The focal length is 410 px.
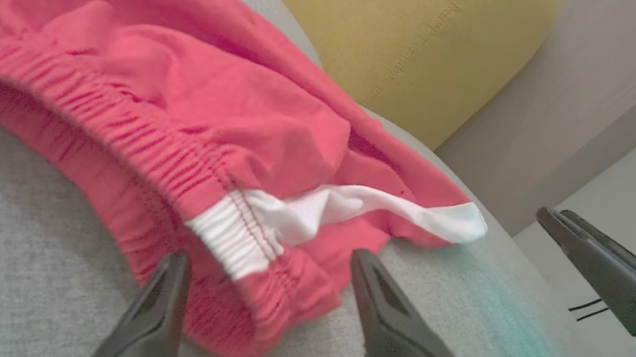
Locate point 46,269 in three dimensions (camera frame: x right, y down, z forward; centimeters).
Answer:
(-7.6, 2.5, 10.3)

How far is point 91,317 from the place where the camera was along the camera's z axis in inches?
4.06

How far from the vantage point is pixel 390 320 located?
81 millimetres

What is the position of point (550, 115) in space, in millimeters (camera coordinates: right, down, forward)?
(413, -109, 793)

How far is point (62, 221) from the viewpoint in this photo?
4.62 inches

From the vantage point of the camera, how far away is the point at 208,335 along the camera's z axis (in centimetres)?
12.0

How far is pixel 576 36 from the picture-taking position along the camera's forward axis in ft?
2.50

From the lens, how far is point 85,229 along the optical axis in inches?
4.76

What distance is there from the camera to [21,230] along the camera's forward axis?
0.346ft

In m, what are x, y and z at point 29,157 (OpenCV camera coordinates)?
(-0.094, -0.008, 0.124)

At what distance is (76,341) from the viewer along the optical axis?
96mm

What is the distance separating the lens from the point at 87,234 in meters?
0.12

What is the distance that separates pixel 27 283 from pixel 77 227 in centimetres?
2.6
